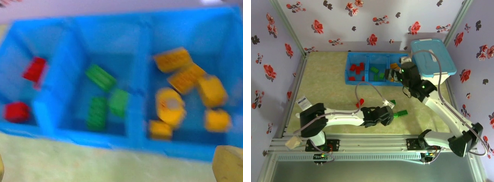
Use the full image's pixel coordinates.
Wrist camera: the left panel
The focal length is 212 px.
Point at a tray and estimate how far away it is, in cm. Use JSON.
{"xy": [91, 135], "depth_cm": 34.7}
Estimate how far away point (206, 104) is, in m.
0.37
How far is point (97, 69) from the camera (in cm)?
45.2
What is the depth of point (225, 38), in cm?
37.7
